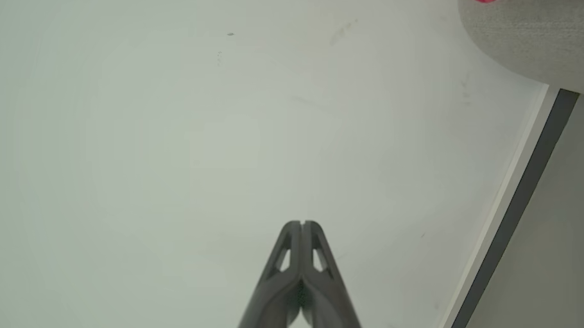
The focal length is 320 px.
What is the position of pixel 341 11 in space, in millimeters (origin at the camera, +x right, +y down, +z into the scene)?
(74, -225, 499)

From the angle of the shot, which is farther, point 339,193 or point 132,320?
point 132,320

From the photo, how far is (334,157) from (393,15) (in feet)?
0.784

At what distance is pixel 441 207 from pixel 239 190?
0.407 m

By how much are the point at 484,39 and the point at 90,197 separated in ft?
2.190

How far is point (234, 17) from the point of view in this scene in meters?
0.501

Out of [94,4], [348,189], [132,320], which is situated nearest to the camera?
[94,4]

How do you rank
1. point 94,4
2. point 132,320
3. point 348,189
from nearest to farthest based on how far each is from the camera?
point 94,4
point 348,189
point 132,320

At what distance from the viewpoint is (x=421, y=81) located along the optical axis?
21.12 inches

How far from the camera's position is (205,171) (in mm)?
586

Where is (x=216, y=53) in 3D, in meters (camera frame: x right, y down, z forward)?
(-0.117, -0.169, 0.519)

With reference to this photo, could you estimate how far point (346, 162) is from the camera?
0.585 meters

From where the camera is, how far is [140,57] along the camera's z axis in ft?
1.701

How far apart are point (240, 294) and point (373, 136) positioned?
0.454m

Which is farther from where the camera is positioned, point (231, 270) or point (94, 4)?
point (231, 270)

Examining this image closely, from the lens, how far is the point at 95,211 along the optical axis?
0.611 metres

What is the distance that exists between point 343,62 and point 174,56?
26.3 cm

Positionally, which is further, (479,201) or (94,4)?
(479,201)

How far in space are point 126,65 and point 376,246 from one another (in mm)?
563

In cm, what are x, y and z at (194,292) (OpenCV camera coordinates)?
(-22.5, 29.1, 68.9)

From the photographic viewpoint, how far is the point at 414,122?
56.0 centimetres

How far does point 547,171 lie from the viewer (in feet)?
1.919

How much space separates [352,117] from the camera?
55.6cm
